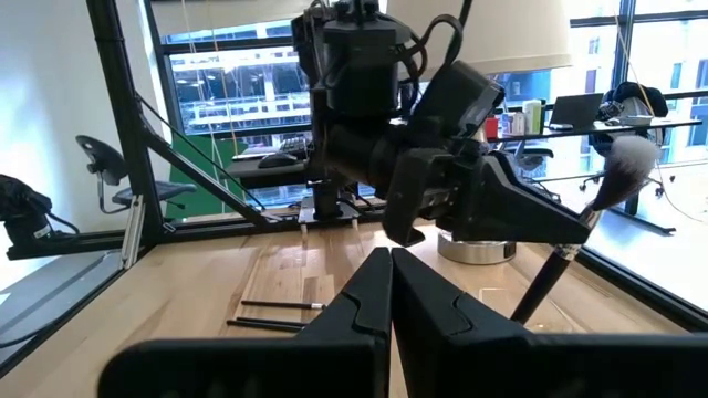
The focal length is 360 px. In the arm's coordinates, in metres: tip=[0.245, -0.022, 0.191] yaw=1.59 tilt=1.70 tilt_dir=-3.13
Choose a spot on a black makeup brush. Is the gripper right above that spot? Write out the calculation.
Black makeup brush: at (633, 156)
Going straight down, the gripper lands: below the picture
Gap right in the picture ≈ 0.135 m
Gap up in the picture ≈ 0.085 m
Picture right, in the arm's axes = (cos(yaw), sin(yaw)) = (cos(1.59), sin(1.59)) = (-0.019, 1.000)
Picture up, in the arm's axes = (-sin(yaw), cos(yaw)) = (-1.000, -0.019)
Move = gap right × picture right + gap up × picture up = 0.135 × (-0.019, 1.000) + 0.085 × (-1.000, -0.019) = (-0.088, 0.133) m
Target = tip + move = (0.245, -0.022) + (-0.088, 0.133) = (0.157, 0.111) m
Length of the move = √((-0.088)² + 0.133²) = 0.159 m
Lined up (within 0.02 m)? 0.159 ≥ 0.02, so no
